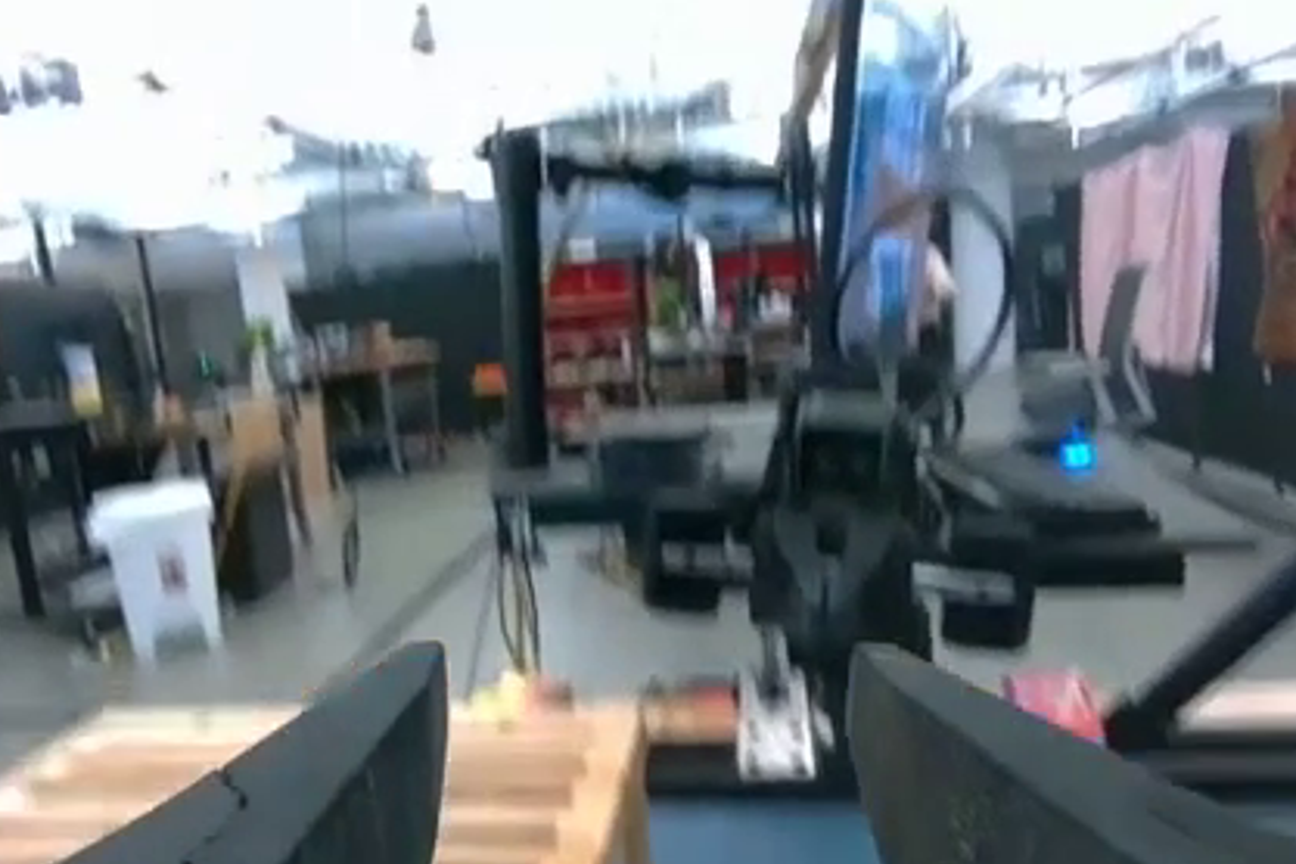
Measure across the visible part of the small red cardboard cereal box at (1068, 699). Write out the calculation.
Actual size ~ 4.4 cm
Endpoints: (1018, 674), (1098, 714)
Size in the image = sqrt((1098 - 1018)**2 + (714 - 674)**2) = 89 px
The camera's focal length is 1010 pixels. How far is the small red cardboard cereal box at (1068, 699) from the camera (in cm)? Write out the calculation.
Depth = focal length * actual size / size in the image = 1010 * 4.4 / 89 = 49.9 cm
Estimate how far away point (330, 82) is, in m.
4.80
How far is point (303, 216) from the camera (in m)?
5.03
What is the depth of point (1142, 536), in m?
0.98
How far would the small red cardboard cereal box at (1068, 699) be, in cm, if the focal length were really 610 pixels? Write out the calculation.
Depth = focal length * actual size / size in the image = 610 * 4.4 / 89 = 30.2 cm
